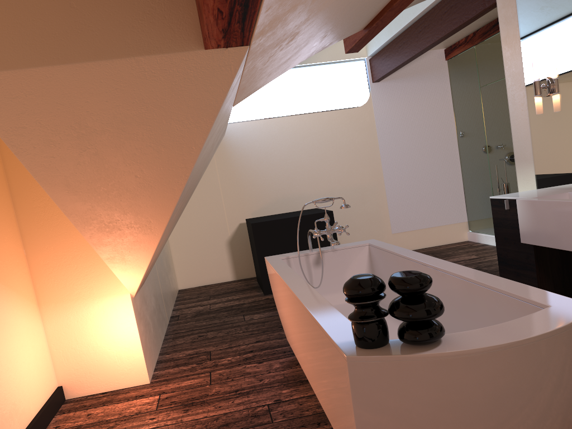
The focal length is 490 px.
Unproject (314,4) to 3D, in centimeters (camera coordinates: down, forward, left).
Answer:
(-73, 157, -9)

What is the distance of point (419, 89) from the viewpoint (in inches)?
251

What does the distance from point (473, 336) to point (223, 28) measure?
107 cm

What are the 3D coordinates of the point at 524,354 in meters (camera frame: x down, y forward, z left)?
(0.33, 1.35, -0.65)

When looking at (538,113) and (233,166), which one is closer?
(538,113)

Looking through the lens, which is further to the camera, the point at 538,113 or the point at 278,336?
the point at 278,336

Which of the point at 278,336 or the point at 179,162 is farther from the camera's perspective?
the point at 278,336

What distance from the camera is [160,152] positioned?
1787mm

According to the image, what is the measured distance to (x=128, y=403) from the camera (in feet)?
9.63

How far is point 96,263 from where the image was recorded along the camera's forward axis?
3.04 m

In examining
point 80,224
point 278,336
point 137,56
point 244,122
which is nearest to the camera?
point 137,56

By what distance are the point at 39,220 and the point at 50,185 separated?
1.28m

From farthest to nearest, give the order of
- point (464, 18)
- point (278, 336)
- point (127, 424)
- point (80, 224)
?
point (464, 18), point (278, 336), point (127, 424), point (80, 224)

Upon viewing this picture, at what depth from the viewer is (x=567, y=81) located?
3.00 m

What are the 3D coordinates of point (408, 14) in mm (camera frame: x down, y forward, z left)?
(-2203, 4954, -1227)

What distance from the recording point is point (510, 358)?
1341 mm

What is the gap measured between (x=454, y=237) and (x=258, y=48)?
560cm

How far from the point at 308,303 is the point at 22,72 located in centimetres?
128

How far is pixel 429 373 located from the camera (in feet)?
4.43

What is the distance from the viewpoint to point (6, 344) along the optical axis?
2520mm

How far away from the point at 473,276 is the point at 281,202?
4.27 metres

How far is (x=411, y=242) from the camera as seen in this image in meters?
6.53

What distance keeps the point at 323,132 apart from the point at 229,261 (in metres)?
2.00
